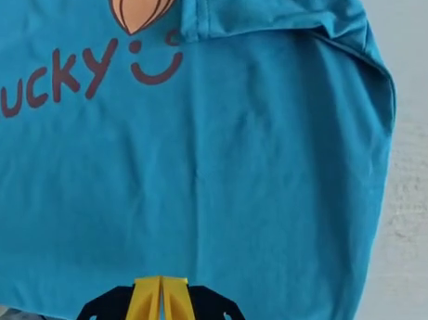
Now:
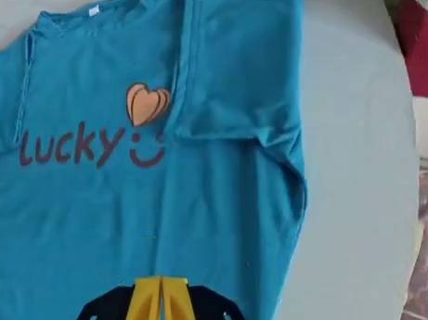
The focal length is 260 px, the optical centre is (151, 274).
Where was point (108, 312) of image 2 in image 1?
on the gripper
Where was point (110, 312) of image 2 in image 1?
on the gripper
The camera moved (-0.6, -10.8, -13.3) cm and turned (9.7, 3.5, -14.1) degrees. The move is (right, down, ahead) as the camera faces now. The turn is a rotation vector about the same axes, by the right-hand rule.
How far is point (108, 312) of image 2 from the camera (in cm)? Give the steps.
Same point in image 1: it moves with the camera, so can't triangulate
Depth ≈ 9.8 cm
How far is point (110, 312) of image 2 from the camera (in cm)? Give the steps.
Same point in image 1: it moves with the camera, so can't triangulate
Depth ≈ 9.8 cm
